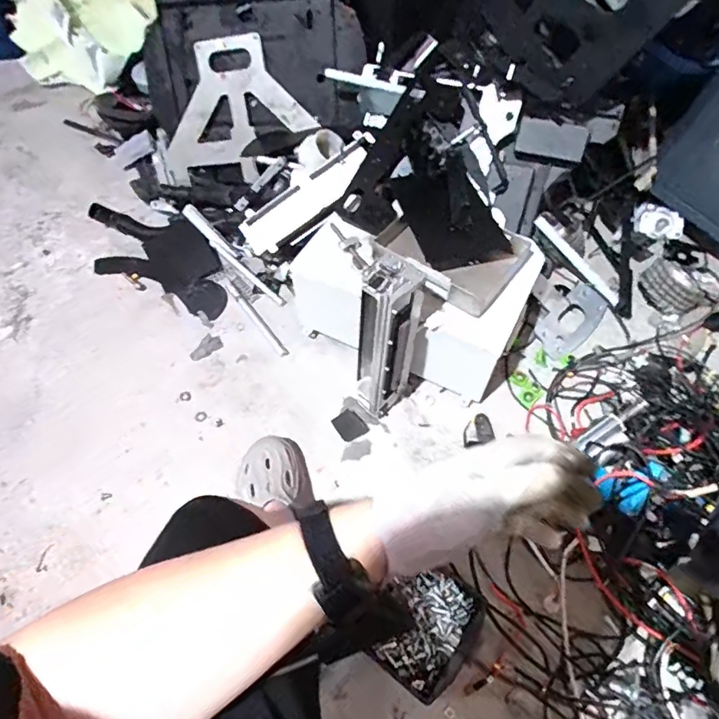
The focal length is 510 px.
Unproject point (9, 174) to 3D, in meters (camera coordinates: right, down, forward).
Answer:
(-1.029, -0.544, 1.505)

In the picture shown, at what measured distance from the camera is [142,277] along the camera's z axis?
1.228m

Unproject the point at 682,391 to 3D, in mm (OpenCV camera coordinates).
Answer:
(628, 62, 994)

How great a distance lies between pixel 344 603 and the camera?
0.340 meters

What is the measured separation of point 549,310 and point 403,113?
530 millimetres

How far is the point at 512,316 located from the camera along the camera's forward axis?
926 millimetres

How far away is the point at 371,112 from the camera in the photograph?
1180 millimetres

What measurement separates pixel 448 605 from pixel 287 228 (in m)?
0.811

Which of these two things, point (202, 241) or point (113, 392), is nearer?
point (113, 392)

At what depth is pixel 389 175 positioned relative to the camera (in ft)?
3.584

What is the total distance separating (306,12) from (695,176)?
3.168 feet

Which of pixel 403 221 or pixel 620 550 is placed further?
pixel 403 221

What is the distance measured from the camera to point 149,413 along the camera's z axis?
3.359ft

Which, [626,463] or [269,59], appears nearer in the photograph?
[626,463]

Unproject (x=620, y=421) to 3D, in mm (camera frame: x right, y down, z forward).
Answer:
(470, 111, 922)

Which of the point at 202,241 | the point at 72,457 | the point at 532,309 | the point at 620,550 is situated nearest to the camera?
the point at 620,550

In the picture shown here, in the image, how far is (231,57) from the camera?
1.217 metres

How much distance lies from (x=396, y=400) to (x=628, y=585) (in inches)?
19.70

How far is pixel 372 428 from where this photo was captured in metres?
1.002

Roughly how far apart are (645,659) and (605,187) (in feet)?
3.269

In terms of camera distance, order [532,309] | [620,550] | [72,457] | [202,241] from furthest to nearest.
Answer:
[202,241] > [532,309] > [72,457] > [620,550]

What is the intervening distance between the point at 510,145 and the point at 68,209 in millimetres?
1219

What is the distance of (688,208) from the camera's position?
3.967 feet
